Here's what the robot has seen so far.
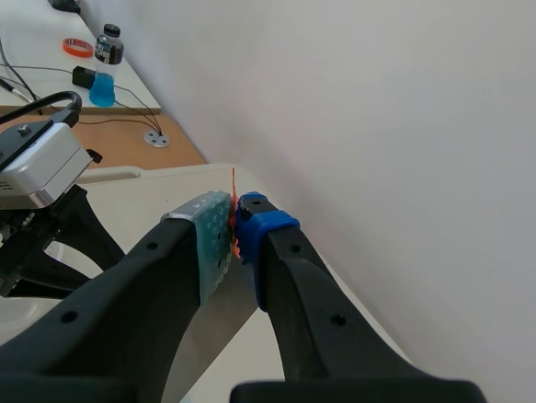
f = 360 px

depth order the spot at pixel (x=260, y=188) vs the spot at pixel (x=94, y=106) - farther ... The spot at pixel (x=94, y=106).
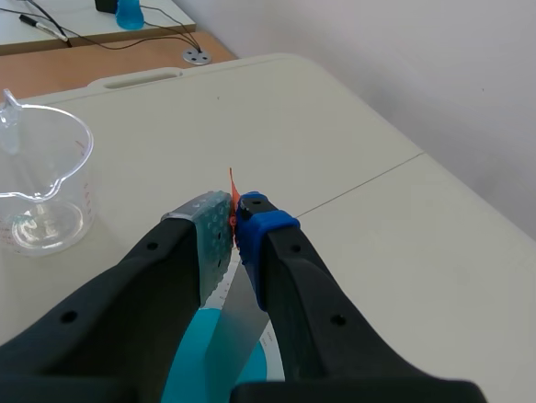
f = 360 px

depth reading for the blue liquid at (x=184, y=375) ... 23.5 cm.
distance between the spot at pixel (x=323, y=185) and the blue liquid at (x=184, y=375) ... 24.2 cm.
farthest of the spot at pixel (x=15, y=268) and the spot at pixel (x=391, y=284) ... The spot at pixel (x=391, y=284).
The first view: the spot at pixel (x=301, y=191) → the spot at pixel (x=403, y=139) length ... 26.3 cm.
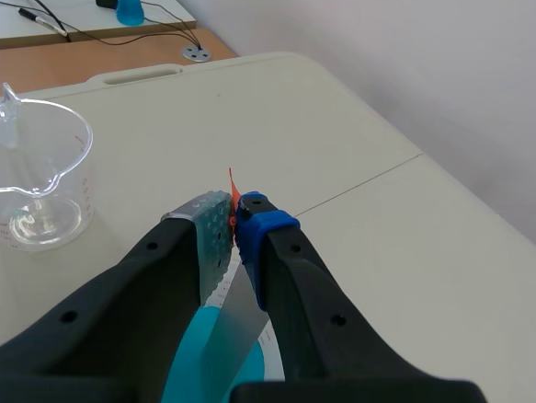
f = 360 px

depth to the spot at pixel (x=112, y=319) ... 6.7 cm.
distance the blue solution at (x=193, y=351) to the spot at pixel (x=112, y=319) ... 19.2 cm.
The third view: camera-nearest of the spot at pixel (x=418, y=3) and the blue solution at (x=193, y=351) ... The blue solution at (x=193, y=351).
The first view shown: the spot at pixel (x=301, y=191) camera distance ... 81.4 cm.
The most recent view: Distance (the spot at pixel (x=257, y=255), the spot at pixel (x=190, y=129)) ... 33.3 cm.
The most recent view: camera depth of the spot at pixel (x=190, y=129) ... 41.1 cm.
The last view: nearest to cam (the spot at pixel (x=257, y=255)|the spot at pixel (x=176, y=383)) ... The spot at pixel (x=257, y=255).
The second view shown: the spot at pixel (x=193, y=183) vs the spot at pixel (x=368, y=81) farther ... The spot at pixel (x=368, y=81).
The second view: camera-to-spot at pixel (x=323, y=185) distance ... 40.2 cm.
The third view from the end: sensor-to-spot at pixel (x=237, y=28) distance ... 87.2 cm.
